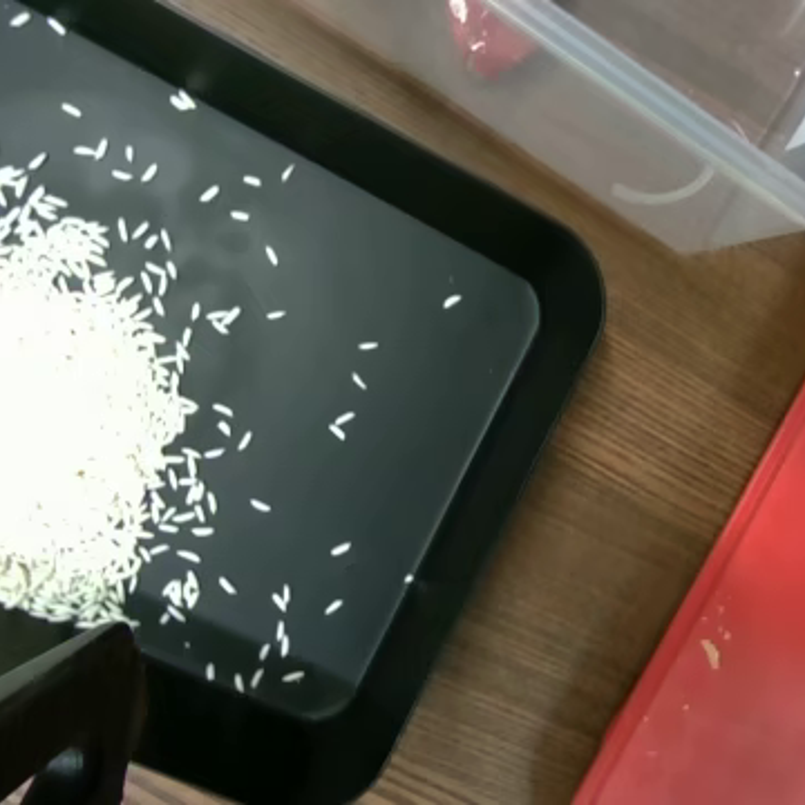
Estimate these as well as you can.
(1) gripper to the shallow black rectangular tray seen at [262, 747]: go left or go right? Reply in plain English.
Solution: To line up with the shallow black rectangular tray, the gripper must shift left.
(2) What's the forward offset of the shallow black rectangular tray from the fingertips along the tool axis? Reply in plain English.
Solution: In the pointing direction, the distance still to close between the jaws and the shallow black rectangular tray is 3 in.
